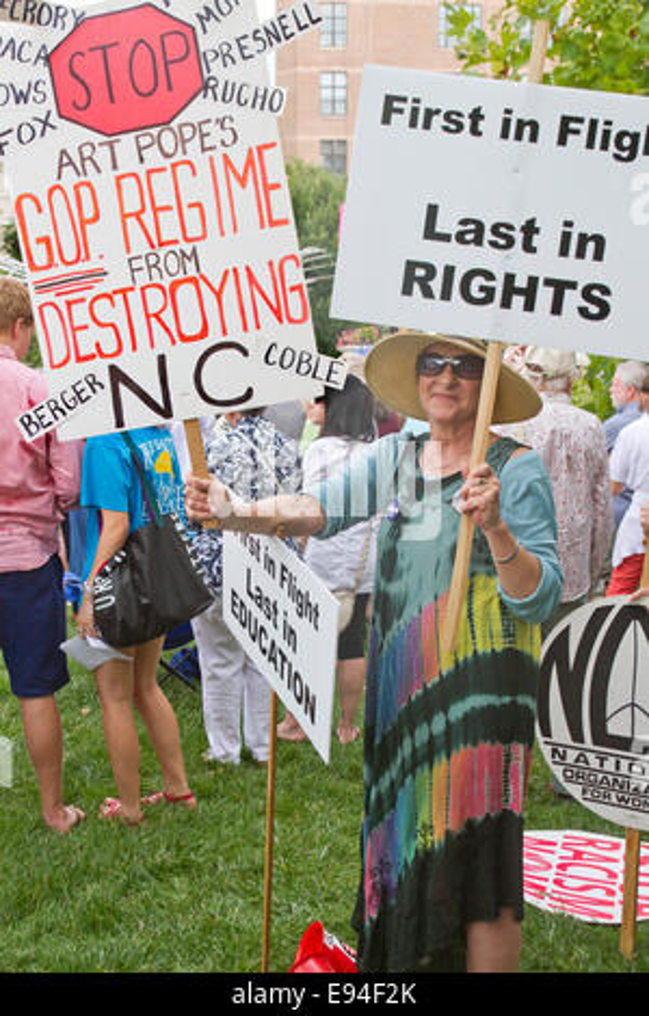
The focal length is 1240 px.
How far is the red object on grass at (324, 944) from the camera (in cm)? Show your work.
Opposite edges: (291, 966), (357, 966)
Real span ≈ 16.0 cm
Span in the image = 357 - 291 = 66 px
Distance = focal length · real span / span in the image = 1240 · 16.0 / 66 = 300.6 cm
